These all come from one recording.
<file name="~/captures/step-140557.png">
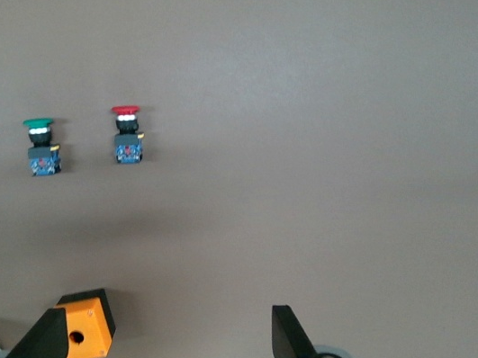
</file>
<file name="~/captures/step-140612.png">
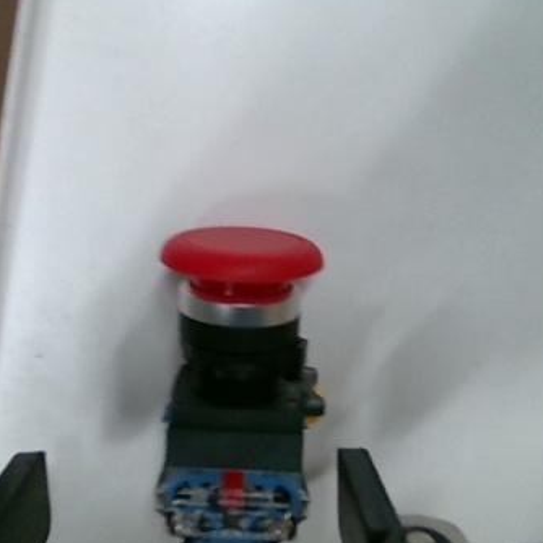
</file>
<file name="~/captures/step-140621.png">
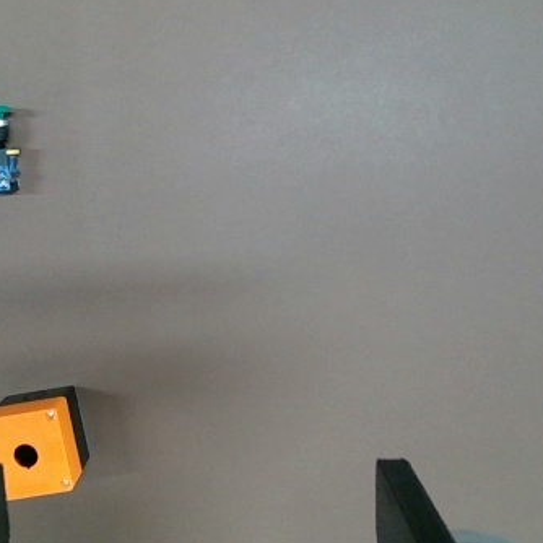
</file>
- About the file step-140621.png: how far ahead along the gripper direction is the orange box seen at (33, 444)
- 378 millimetres
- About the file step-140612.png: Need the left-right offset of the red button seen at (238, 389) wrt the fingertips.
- Right 12 millimetres
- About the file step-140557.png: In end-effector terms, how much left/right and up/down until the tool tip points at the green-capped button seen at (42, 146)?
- Left 196 millimetres, up 77 millimetres
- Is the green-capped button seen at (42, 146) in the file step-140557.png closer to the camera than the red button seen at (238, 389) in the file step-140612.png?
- No
